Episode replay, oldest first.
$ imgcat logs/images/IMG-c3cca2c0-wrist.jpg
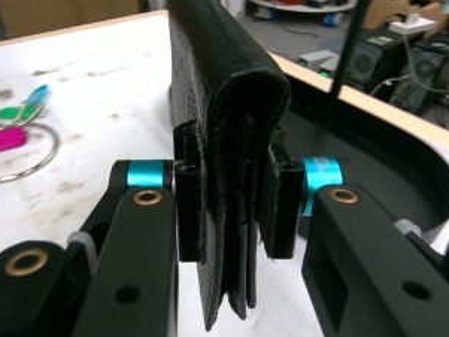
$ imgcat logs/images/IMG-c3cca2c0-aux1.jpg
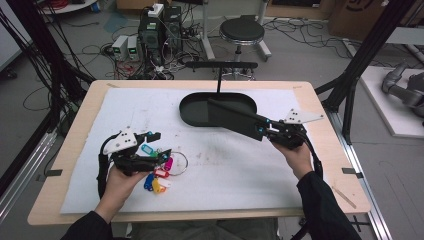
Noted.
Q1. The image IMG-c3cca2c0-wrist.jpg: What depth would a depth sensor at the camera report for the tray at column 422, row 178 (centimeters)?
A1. ~30.2 cm.

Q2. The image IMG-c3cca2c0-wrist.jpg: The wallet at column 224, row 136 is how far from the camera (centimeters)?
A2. ~8.7 cm.

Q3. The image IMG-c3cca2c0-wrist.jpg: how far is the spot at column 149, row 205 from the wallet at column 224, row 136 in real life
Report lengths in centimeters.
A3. ~2.8 cm.

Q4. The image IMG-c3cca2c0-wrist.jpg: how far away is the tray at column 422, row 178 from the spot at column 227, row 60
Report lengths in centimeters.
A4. ~27.9 cm.

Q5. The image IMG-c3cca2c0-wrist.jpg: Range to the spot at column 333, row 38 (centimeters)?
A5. ~242.3 cm.

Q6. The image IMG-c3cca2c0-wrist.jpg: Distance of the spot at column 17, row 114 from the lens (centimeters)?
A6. ~34.5 cm.

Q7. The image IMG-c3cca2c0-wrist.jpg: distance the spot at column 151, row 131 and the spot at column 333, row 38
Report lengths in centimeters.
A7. ~243.7 cm.

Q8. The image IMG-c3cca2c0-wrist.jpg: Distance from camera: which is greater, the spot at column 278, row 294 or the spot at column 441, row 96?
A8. The spot at column 441, row 96.

